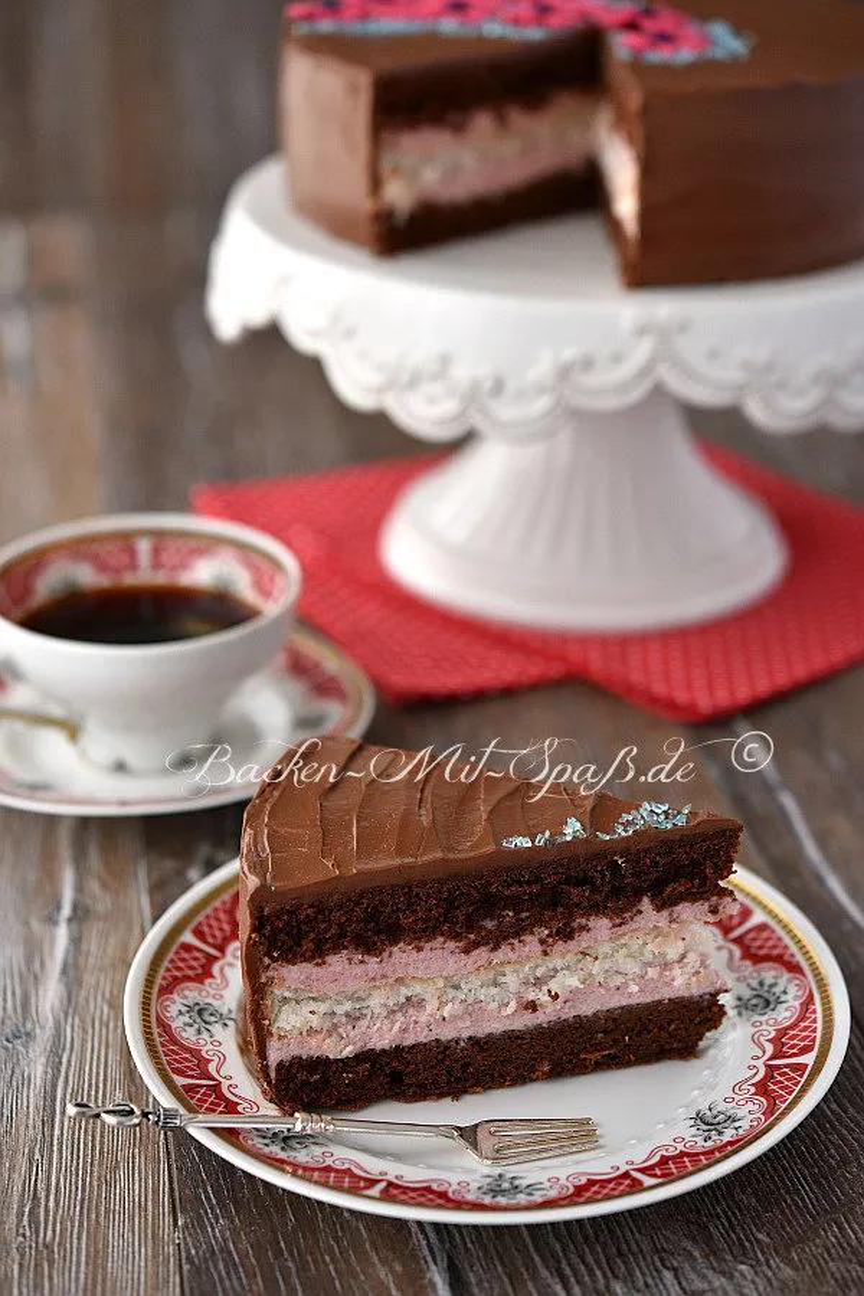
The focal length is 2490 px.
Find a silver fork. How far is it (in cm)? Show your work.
Pixel: (468, 1138)
Edge pixels: (66, 1112), (598, 1142)
Size in the image = √((598 − 66)² + (1142 − 1112)²) = 533 px
Real size ≈ 13.5 cm
Depth = focal length × real size ÷ size in the image = 2490 × 13.5 ÷ 533 = 63.1 cm
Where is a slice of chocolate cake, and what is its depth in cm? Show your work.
Pixel: (465, 928)
Edge pixels: (241, 923), (712, 936)
Size in the image = √((712 − 241)² + (936 − 923)²) = 471 px
Real size ≈ 12.6 cm
Depth = focal length × real size ÷ size in the image = 2490 × 12.6 ÷ 471 = 66.6 cm
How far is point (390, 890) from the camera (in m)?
0.648
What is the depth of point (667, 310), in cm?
85.8
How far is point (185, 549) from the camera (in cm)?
84.2
